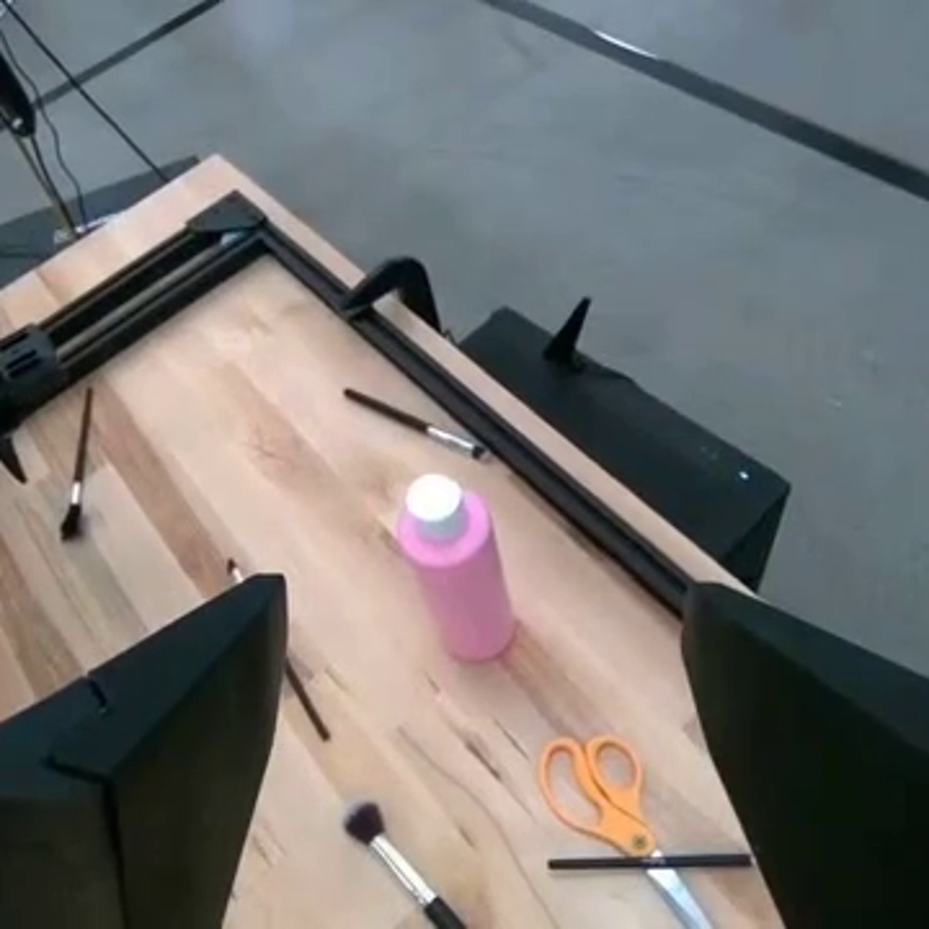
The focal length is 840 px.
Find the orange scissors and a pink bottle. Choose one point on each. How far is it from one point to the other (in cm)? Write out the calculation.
Orange scissors: at (610, 796), depth ≈ 47.0 cm
Pink bottle: at (445, 525), depth ≈ 41.2 cm
Offset in the image plane ≈ 18.3 cm
Depth offset = 47.0 − 41.2 = 5.8 cm
Straight-line distance = √(offset in the image plane² + depth offset²) = √(18.3² + 5.8²) = 19.2 cm
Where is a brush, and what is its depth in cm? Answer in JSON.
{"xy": [365, 824], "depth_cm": 48.4}
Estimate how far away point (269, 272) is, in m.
0.779
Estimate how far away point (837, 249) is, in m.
1.805
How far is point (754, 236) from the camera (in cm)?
187.7
